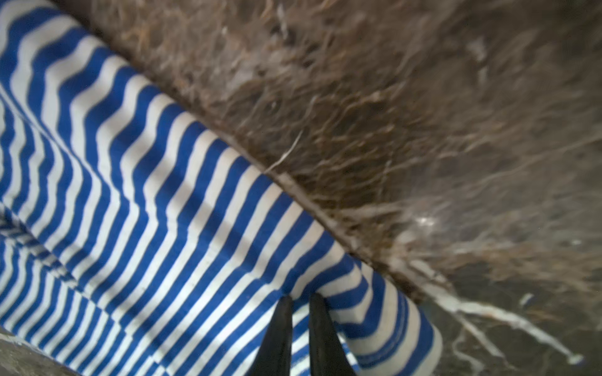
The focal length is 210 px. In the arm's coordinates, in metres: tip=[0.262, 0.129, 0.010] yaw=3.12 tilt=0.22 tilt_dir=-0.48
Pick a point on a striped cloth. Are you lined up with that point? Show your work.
Striped cloth: pixel (157, 246)
Going straight down, the gripper lands at: (301, 307)
Offset right in the image ≈ -0.069 m
Offset up in the image ≈ 0.022 m
Image right, in the arm's axes = (cos(yaw), sin(yaw)) = (cos(3.12), sin(3.12)) = (-1.000, 0.022)
Image up, in the arm's axes = (-sin(yaw), cos(yaw)) = (-0.022, -1.000)
Move = offset right * image right + offset up * image up = -0.069 * (-1.000, 0.022) + 0.022 * (-0.022, -1.000) = (0.069, -0.024) m
New position = tip + move = (0.262, 0.129) + (0.069, -0.024) = (0.331, 0.105) m
Length of the move = sqrt(0.069^2 + (-0.024)^2) = 0.073 m
Lined up (within 0.02 m)? 0.073 >= 0.02, so no
